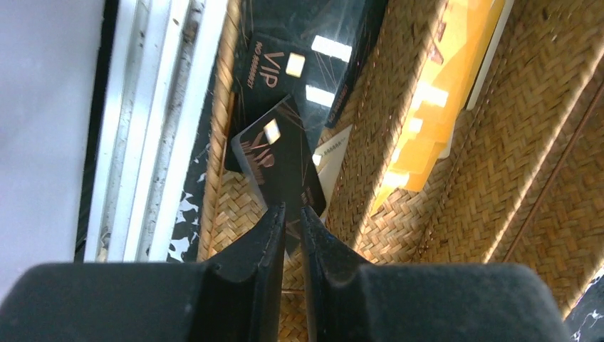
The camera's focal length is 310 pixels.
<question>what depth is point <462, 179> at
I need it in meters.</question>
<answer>Estimated at 0.218 m.</answer>
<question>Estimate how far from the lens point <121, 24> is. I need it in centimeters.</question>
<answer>The camera is 18.0 cm from point <121, 24>.</answer>
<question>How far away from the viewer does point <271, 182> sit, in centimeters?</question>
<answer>Approximately 18.3 cm.</answer>
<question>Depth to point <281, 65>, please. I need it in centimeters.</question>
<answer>It's 17.1 cm away.</answer>
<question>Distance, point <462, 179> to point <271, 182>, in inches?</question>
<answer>5.4 in</answer>
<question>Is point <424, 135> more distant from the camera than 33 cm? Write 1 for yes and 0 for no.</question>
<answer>0</answer>
